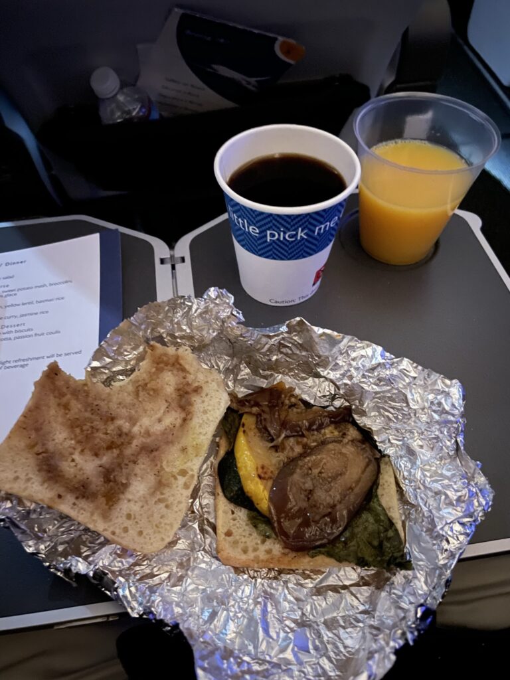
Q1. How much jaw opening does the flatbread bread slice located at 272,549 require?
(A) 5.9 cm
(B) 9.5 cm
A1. B

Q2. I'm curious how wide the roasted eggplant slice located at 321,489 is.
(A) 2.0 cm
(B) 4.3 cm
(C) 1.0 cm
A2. B

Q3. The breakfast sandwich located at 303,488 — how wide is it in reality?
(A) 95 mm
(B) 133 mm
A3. A

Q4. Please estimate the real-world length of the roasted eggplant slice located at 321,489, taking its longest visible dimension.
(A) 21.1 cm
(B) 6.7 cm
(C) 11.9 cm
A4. B

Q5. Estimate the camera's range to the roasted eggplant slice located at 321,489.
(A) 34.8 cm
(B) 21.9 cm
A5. A

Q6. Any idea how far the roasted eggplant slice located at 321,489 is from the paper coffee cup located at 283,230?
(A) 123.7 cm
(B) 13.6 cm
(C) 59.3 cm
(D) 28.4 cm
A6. B

